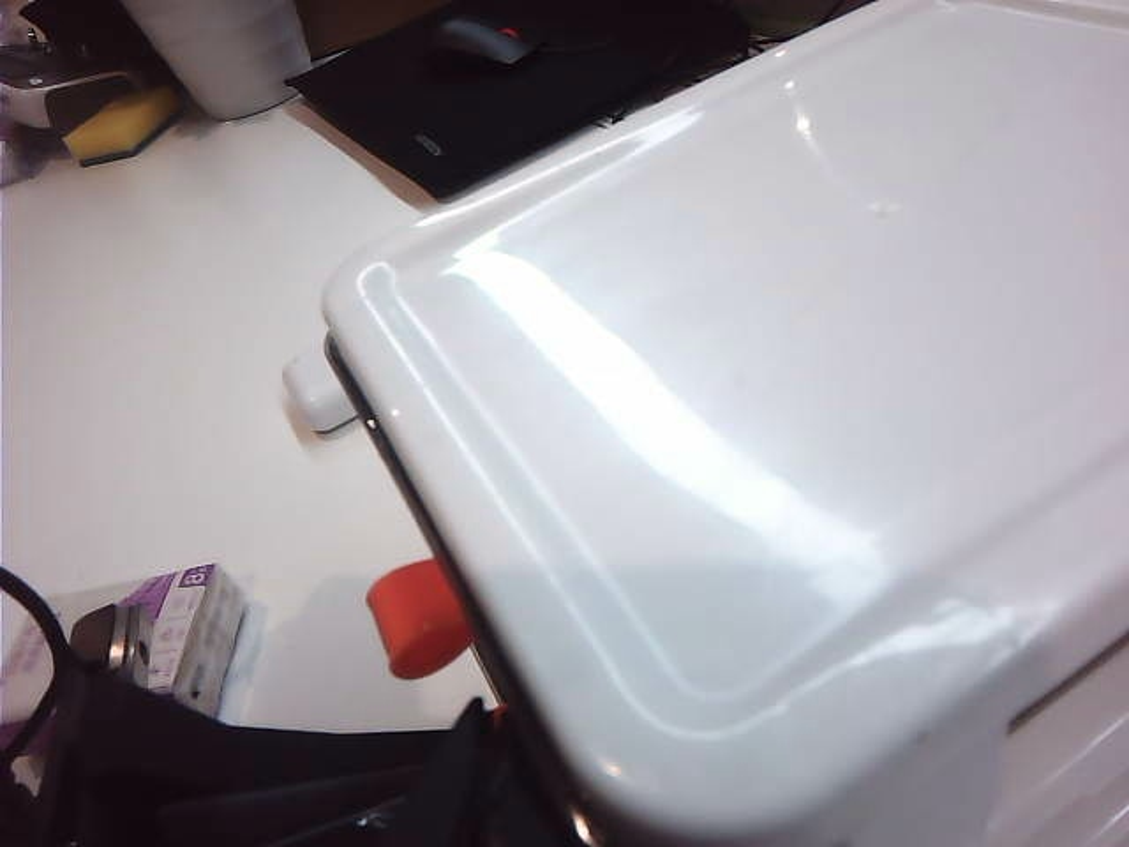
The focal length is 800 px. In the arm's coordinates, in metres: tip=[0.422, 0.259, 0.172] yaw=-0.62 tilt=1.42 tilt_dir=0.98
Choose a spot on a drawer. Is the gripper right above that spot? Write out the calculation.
Drawer: pixel (741, 443)
Where the gripper would land: (499, 733)
Offset right in the image ≈ 0.032 m
Offset up in the image ≈ 0.027 m
Image right, in the arm's axes = (cos(yaw), sin(yaw)) = (cos(-0.62), sin(-0.62)) = (0.814, -0.581)
Image up, in the arm's axes = (-sin(yaw), cos(yaw)) = (0.581, 0.814)
Move = offset right × image right + offset up × image up = 0.032 × (0.814, -0.581) + 0.027 × (0.581, 0.814) = (0.042, 0.003) m
Target = tip + move = (0.422, 0.259) + (0.042, 0.003) = (0.464, 0.262) m
Length of the move = √(0.042² + 0.003²) = 0.042 m
Lined up (within 0.02 m)? 0.042 ≥ 0.02, so no
